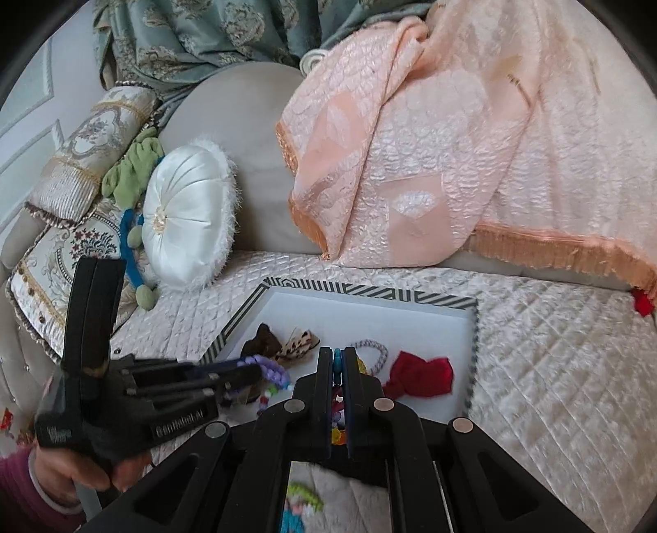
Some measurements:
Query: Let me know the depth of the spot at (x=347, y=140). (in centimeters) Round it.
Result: 33 cm
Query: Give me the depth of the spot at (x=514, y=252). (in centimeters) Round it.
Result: 28 cm
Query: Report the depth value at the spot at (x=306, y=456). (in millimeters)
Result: 66 mm
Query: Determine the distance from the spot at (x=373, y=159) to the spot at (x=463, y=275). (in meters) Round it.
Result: 0.22 m
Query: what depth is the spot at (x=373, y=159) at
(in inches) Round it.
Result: 13 in
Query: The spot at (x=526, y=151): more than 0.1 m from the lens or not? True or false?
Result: true
